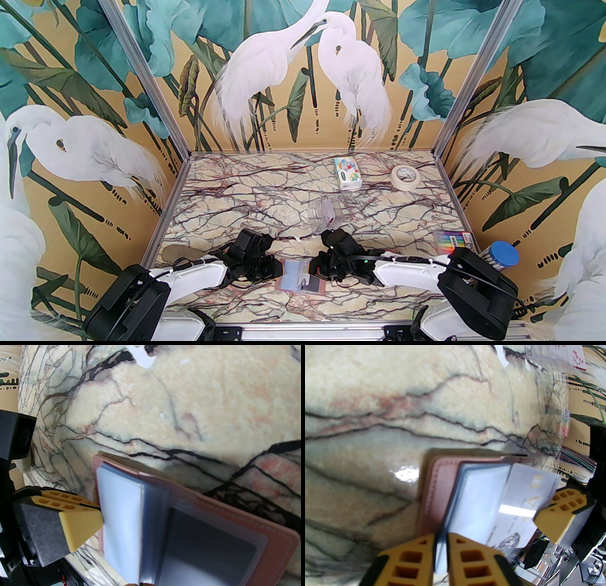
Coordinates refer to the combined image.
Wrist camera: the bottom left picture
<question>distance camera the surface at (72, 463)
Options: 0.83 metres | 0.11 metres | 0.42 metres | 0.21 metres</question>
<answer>0.21 metres</answer>
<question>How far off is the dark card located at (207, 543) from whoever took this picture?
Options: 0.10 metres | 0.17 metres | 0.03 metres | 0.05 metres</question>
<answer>0.10 metres</answer>
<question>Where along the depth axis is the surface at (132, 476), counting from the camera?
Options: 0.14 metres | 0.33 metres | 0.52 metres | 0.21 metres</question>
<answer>0.14 metres</answer>
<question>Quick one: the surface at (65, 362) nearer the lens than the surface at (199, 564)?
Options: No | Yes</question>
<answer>No</answer>
